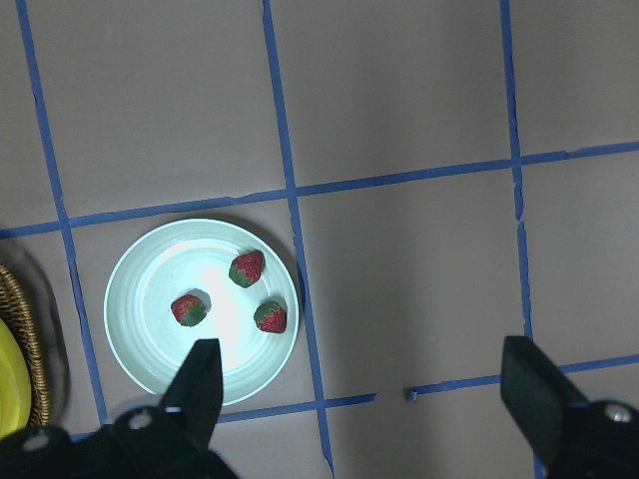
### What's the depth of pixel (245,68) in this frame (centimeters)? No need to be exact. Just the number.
47

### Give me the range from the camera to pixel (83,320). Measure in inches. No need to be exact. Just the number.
19

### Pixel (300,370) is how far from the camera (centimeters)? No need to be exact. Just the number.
51

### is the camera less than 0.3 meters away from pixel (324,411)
No

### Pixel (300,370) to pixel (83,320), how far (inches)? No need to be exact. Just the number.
9

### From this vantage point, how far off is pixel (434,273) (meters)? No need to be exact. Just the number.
0.50

